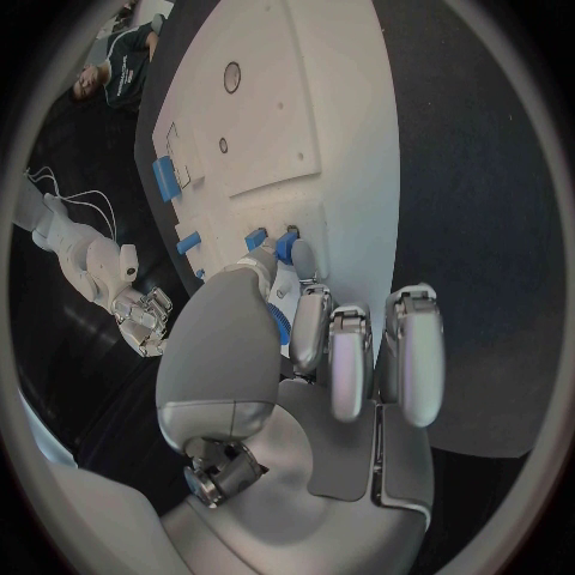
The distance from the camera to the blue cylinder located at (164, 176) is 7.4 in.
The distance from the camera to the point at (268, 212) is 5.4 in.
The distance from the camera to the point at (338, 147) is 3.4 in.
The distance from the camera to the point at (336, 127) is 3.2 in.
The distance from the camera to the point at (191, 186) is 7.9 in.
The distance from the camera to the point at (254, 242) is 5.5 in.
